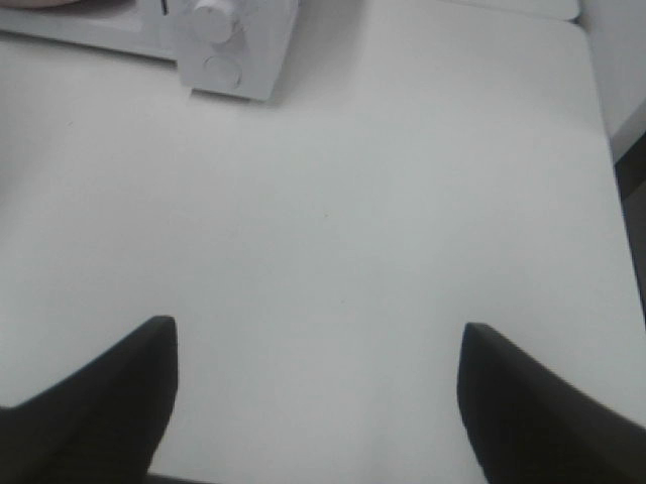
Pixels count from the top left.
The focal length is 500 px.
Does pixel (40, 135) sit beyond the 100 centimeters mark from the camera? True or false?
False.
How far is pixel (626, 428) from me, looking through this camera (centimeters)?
Close to 7.9 centimeters.
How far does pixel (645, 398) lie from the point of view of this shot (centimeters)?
Looks like 38.7 centimeters.
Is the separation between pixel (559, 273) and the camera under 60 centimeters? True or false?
True.
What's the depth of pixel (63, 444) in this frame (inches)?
Looks like 2.6 inches.
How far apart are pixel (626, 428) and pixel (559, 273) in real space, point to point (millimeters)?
Best guess: 394 millimeters.
